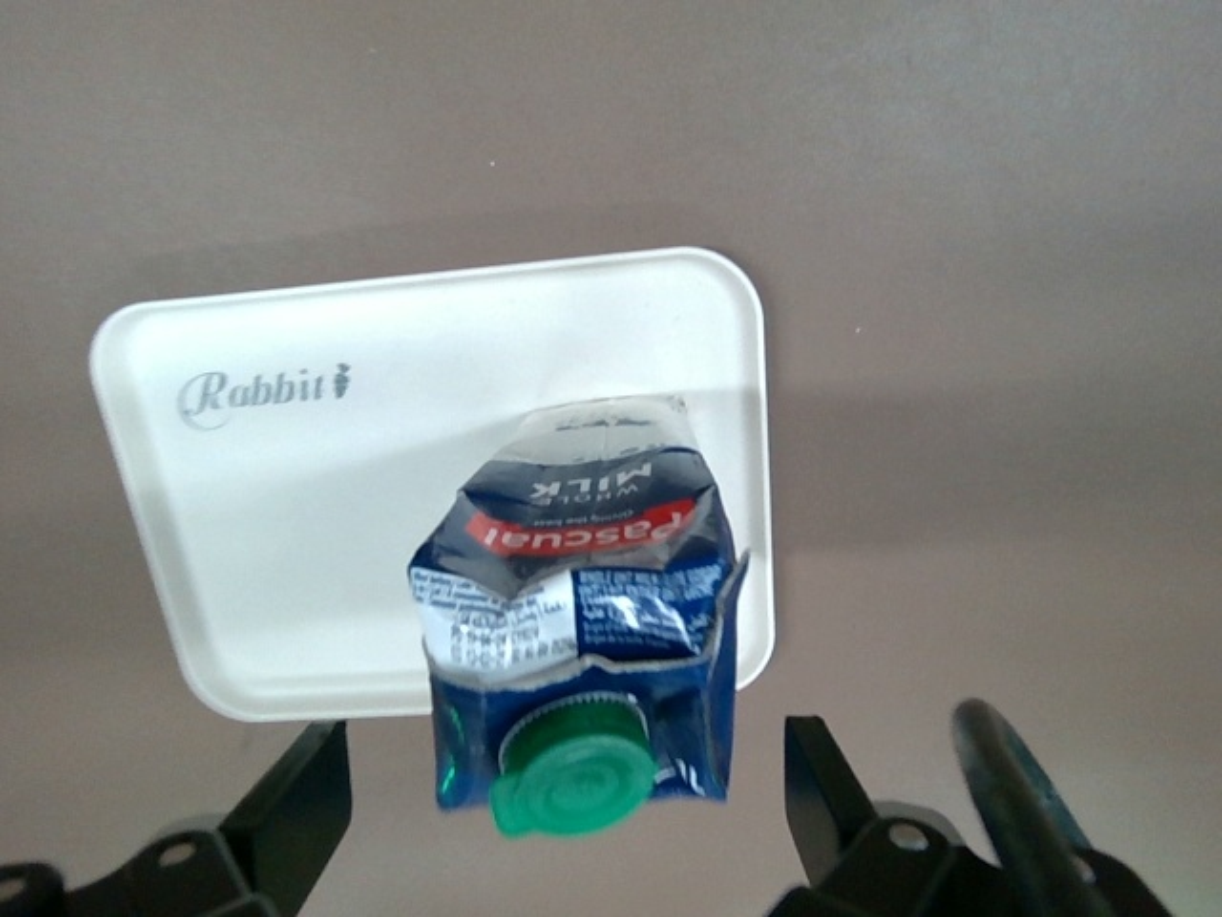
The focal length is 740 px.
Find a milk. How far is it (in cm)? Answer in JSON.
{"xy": [583, 574], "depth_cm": 16.8}
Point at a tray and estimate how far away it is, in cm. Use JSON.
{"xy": [287, 516], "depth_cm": 35.5}
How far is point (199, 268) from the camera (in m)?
0.328
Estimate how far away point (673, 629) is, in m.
0.166
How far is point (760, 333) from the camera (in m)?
0.319
